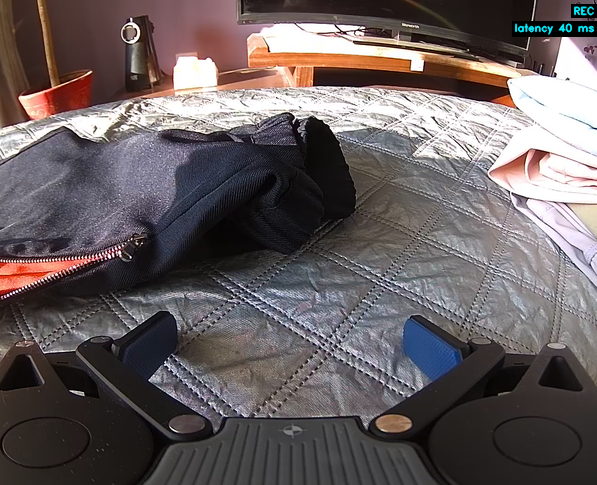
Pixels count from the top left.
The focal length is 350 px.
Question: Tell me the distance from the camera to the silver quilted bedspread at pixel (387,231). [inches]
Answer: Roughly 8.3 inches.

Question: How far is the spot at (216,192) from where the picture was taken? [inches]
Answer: The spot at (216,192) sits about 6.1 inches away.

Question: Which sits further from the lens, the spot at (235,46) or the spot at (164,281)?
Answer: The spot at (235,46) lies farther out.

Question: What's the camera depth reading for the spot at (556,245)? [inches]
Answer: It's roughly 8.0 inches from the lens.

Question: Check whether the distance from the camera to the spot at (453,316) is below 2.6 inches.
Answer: no

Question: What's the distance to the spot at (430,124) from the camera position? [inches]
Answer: About 14.4 inches from the camera.

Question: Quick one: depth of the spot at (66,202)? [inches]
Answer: 8.5 inches.

